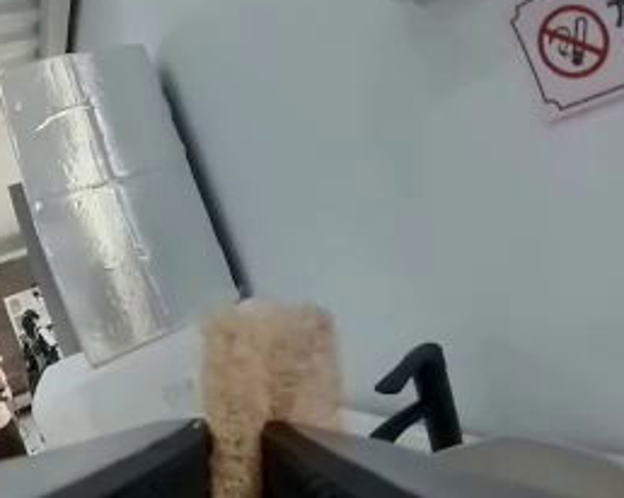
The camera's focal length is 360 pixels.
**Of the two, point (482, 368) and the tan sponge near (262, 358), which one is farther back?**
point (482, 368)

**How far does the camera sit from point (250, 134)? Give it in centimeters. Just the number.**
67.1

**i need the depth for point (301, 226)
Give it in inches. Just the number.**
25.6

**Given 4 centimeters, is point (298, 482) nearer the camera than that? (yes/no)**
No.

